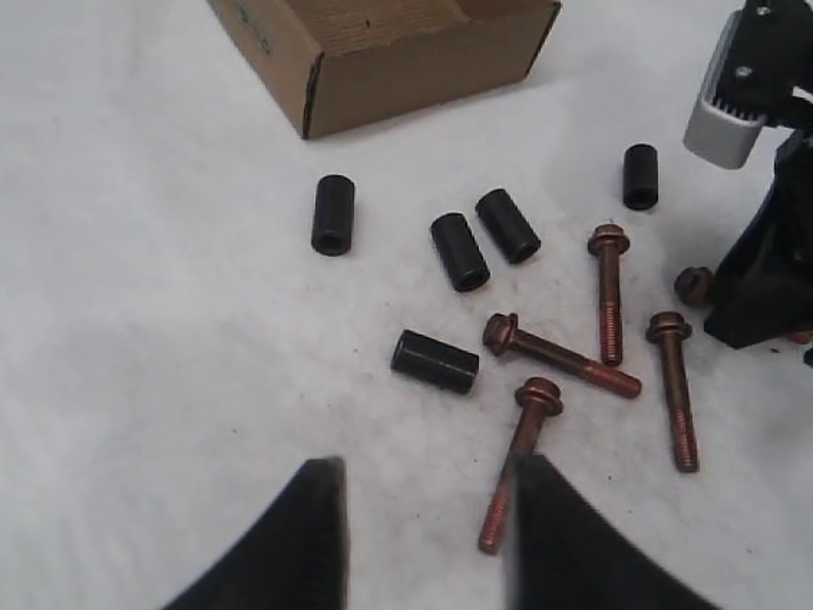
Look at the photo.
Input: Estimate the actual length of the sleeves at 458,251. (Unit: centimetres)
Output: Estimated 3.6 centimetres.
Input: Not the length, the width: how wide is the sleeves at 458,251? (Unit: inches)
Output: It's about 0.7 inches across.
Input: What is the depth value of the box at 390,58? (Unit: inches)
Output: The box at 390,58 sits about 13.1 inches away.
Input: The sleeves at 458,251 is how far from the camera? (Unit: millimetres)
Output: The depth is 317 millimetres.
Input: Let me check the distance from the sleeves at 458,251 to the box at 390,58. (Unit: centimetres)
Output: Estimated: 9.8 centimetres.
